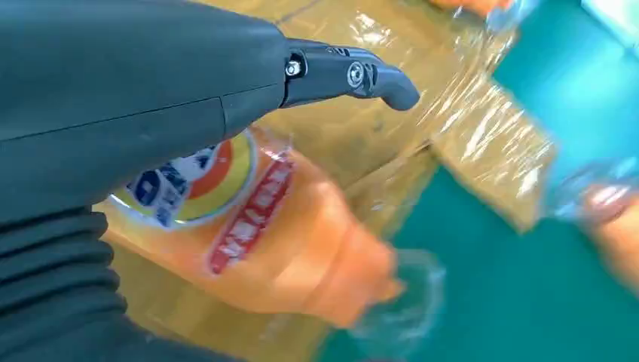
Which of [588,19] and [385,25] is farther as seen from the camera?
[588,19]

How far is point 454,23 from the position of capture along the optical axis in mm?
287

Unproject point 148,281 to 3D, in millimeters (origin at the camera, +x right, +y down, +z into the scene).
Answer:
(-90, 51, 164)

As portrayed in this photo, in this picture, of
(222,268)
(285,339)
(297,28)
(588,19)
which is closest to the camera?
(222,268)

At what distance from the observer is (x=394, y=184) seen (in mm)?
220

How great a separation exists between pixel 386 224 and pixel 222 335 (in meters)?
0.115

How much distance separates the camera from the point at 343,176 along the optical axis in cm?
20.7

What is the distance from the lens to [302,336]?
174 mm

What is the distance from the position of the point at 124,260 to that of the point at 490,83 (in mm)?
291

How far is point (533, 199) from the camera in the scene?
0.243 meters

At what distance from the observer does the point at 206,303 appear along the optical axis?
16.7 cm

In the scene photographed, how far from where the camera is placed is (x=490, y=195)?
0.766 ft

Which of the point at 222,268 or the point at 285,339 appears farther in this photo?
the point at 285,339

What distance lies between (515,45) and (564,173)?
13.5cm

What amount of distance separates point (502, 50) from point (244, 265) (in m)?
0.299

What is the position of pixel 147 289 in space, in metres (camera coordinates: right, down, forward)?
(-0.091, 0.054, 0.164)

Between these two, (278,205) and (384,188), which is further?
(384,188)

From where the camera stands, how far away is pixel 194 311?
165mm

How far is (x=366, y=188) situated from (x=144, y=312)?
14.2 cm

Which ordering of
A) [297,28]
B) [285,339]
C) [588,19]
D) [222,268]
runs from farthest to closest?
[588,19]
[297,28]
[285,339]
[222,268]

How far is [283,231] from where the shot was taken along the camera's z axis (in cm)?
12.5

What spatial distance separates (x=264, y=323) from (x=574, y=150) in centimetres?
28.5

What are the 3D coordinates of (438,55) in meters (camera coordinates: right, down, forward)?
(0.095, -0.106, 0.268)
